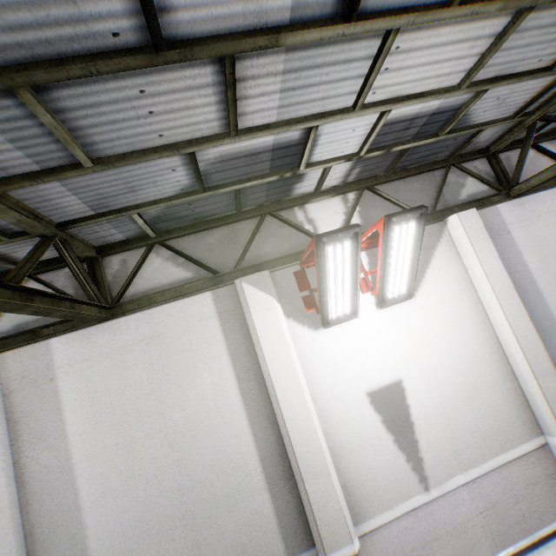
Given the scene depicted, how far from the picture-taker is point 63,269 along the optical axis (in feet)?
14.1

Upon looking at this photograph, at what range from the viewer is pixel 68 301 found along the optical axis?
127 inches

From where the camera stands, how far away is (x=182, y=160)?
10.2 ft

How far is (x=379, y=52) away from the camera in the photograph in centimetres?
252

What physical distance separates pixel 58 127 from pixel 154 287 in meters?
2.58

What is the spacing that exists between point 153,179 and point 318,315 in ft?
9.95

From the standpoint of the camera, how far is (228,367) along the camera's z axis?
4199 millimetres

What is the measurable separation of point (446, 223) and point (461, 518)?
15.4ft

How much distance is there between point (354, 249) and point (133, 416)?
3887 mm

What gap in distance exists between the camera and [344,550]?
3.66 m

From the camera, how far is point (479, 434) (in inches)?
173

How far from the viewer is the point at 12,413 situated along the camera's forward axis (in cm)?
378

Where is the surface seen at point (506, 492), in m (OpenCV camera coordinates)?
(3.51, 3.29, 4.27)

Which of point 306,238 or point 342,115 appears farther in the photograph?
point 306,238

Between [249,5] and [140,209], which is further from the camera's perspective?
[140,209]

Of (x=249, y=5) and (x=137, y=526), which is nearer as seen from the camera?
(x=249, y=5)

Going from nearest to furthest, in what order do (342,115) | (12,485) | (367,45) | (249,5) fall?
(249,5), (367,45), (342,115), (12,485)

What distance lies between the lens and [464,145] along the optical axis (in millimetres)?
5043

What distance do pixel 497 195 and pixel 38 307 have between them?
7332 millimetres

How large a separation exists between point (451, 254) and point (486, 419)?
9.02ft

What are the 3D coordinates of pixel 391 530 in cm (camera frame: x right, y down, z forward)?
(162, 361, 398)

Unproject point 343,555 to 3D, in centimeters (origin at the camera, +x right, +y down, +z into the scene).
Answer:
(86, 364, 365)

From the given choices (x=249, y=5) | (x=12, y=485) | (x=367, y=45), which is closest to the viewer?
(x=249, y=5)
